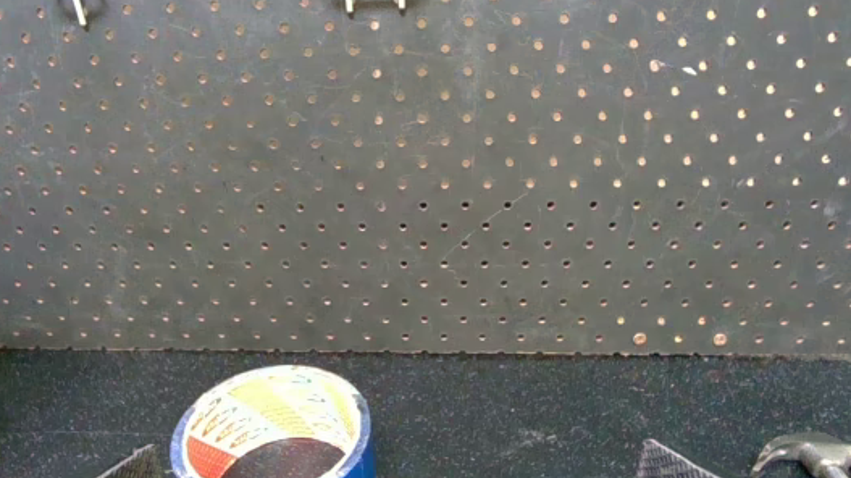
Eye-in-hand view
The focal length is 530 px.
If I stand where the camera is, which way do I move my hand to go from the hammer at column 830, row 462 to the tape roll at column 273, row 469, left or right?
left
Looking at a transparency of this image from the side where it reads correctly, is the tape roll at column 273, row 469 to the left or right?
left
